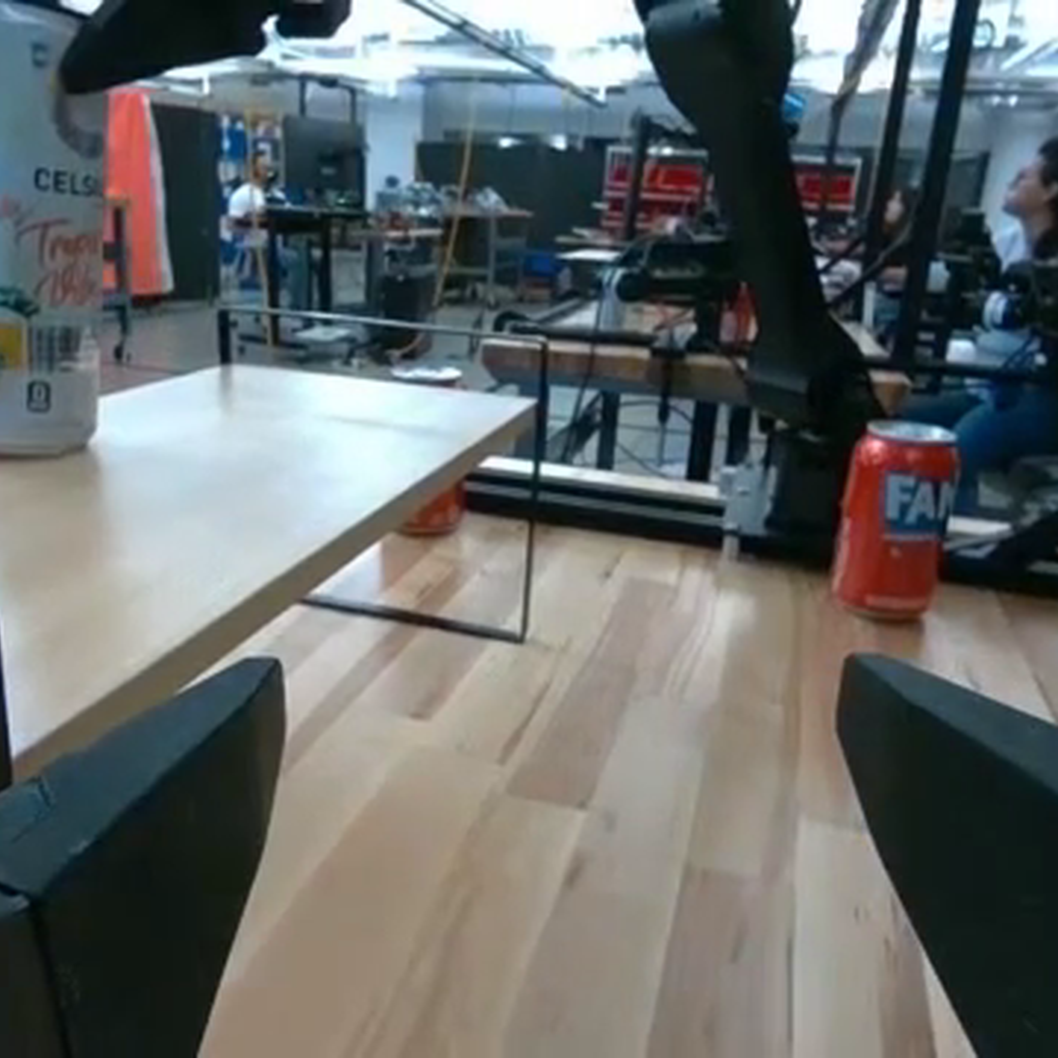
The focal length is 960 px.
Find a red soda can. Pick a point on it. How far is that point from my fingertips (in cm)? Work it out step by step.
Where the fingertips would meet: pixel (574, 703), depth ≈ 11.0 cm
Red soda can: pixel (900, 486), depth ≈ 61.5 cm
Forward = object depth - fingertip depth = 61.5 - 11.0 = 50.5 cm
Right of the fingertips ≈ 25.8 cm
Down from the fingertips ≈ -5.2 cm
Straight-line distance = √(forward² + right² + down²) = √(50.5² + 25.8² + (-5.2)²) = 56.9 cm
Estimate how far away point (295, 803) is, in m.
0.412
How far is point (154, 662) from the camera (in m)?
0.220
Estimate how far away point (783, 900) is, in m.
0.367
